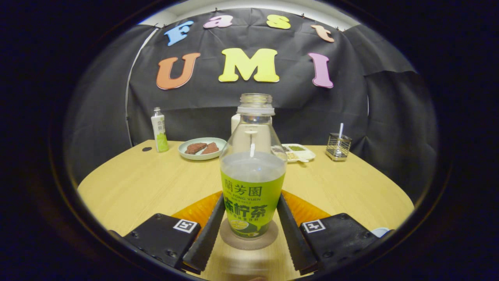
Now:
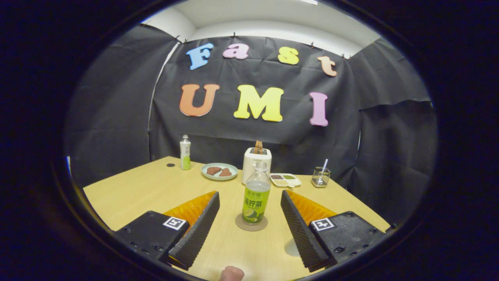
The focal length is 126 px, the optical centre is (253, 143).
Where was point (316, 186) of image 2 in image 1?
[335, 159]
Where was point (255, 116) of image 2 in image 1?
[246, 78]
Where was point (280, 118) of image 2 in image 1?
[276, 79]
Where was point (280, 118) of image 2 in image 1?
[276, 78]
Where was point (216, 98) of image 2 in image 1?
[197, 66]
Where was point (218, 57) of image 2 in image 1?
[198, 29]
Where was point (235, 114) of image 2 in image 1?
[220, 78]
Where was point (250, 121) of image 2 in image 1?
[239, 85]
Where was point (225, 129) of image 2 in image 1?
[210, 97]
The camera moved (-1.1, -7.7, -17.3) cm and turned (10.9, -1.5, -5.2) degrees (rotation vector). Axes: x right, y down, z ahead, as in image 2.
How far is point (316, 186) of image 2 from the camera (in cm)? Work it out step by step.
Match in image 1: (335, 159)
Lens distortion: too large to triangulate
Depth by eye ≈ 55.2 cm
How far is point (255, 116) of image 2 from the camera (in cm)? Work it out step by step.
Match in image 1: (246, 78)
Lens distortion: too large to triangulate
Depth by eye ≈ 83.1 cm
